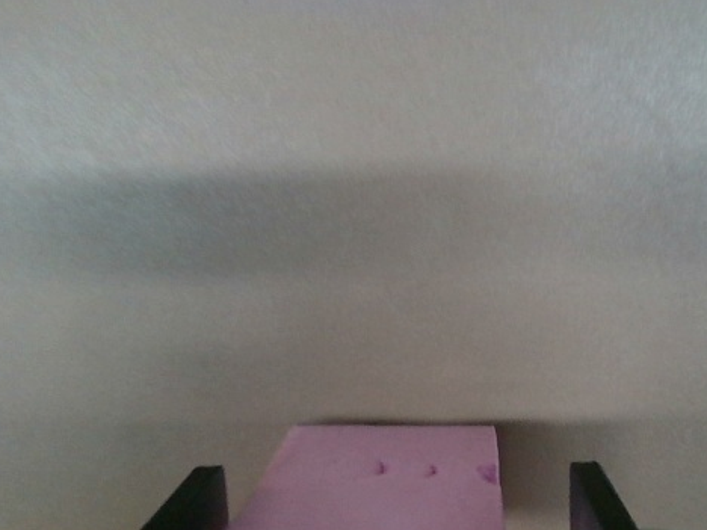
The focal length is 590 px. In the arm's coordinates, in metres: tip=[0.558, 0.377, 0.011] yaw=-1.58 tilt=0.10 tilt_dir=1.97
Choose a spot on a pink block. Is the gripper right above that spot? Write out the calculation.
Pink block: at (367, 529)
Where the gripper would land: (400, 471)
Error right in the picture ≈ -0.002 m
Error up in the picture ≈ 0.006 m, after correcting for the viewing angle (in raw pixels, the point is below the landing spot)
Picture right, in the arm's axes = (cos(yaw), sin(yaw)) = (cos(-1.58), sin(-1.58)) = (-0.009, -1.000)
Picture up, in the arm's axes = (-sin(yaw), cos(yaw)) = (1.000, -0.009)
Move = error right × picture right + error up × picture up = -0.002 × (-0.009, -1.000) + 0.006 × (1.000, -0.009) = (0.006, 0.002) m
Target = tip + move = (0.558, 0.377) + (0.006, 0.002) = (0.564, 0.379) m
Distance to move = √(0.006² + 0.002²) = 0.006 m
Lined up (within 0.02 m)? 0.006 < 0.02, so yes
